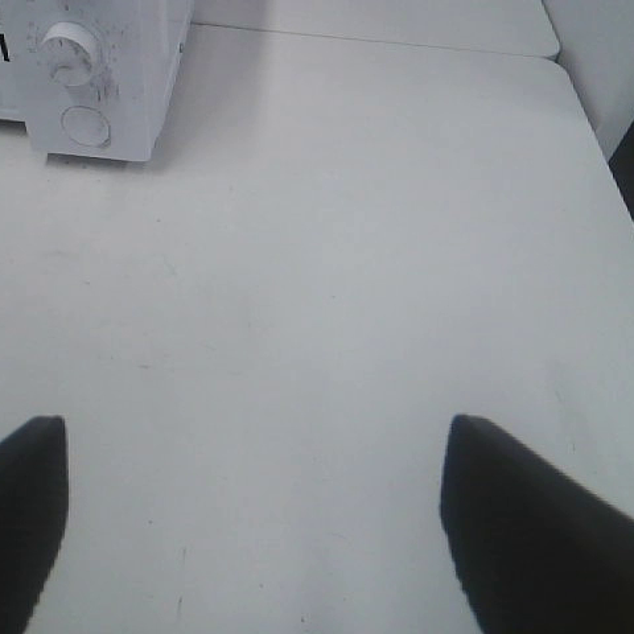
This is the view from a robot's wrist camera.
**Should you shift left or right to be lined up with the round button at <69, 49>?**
left

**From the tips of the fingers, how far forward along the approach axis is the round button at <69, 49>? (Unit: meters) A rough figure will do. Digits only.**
0.36

